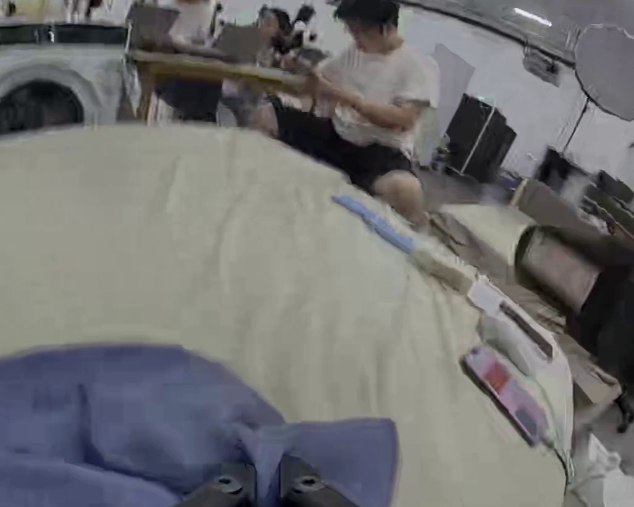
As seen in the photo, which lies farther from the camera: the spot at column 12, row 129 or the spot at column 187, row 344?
The spot at column 12, row 129
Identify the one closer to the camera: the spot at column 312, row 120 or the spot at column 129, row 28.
The spot at column 129, row 28
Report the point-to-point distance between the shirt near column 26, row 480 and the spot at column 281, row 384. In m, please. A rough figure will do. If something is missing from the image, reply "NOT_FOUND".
Approximately 0.22 meters
